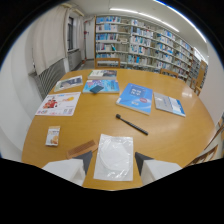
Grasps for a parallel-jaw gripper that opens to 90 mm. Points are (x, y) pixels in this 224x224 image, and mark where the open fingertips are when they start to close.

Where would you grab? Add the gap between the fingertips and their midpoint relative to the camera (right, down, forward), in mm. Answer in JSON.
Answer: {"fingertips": [[46, 135], [60, 136]], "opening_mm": 90, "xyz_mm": [-285, 113, 342]}

